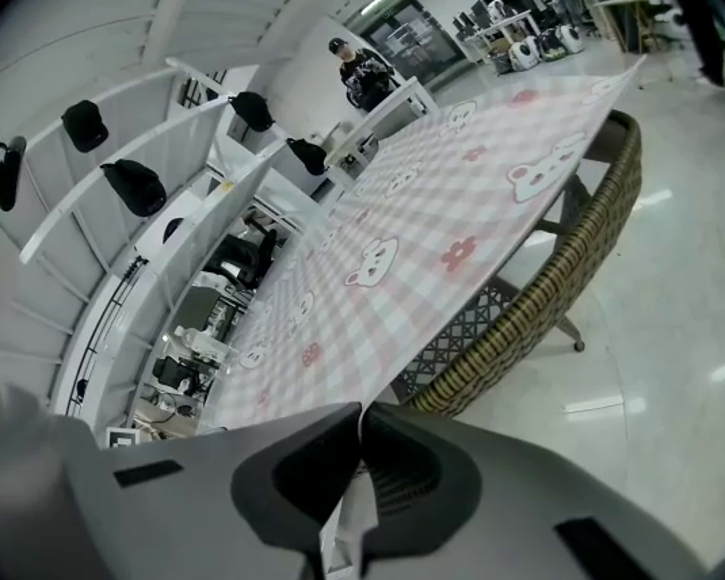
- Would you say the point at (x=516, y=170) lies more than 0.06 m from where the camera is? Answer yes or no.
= yes
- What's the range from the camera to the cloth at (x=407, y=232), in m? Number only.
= 0.230
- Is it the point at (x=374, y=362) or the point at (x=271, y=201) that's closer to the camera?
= point at (x=374, y=362)
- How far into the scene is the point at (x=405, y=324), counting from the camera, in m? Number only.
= 0.159
